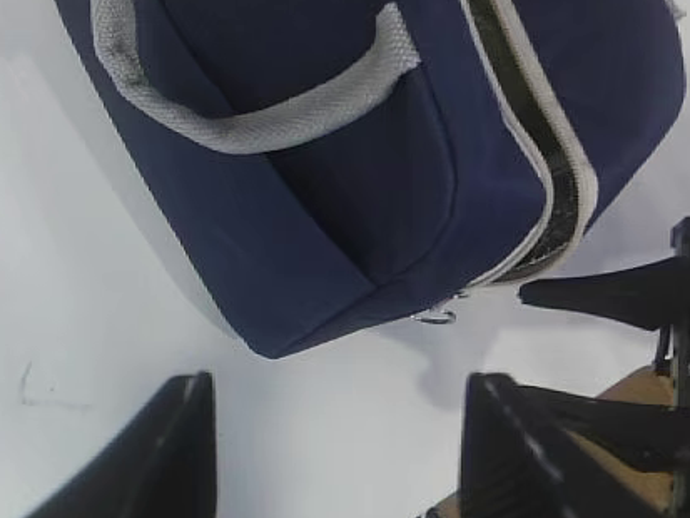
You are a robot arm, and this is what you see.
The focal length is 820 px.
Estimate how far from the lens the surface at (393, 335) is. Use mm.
I'd estimate 420mm.
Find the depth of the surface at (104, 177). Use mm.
It's roughly 347mm from the lens.
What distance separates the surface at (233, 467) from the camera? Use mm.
The surface at (233, 467) sits about 368mm away.
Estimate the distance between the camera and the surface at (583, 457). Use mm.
Roughly 94mm from the viewpoint.
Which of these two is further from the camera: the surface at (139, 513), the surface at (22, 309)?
My answer is the surface at (22, 309).
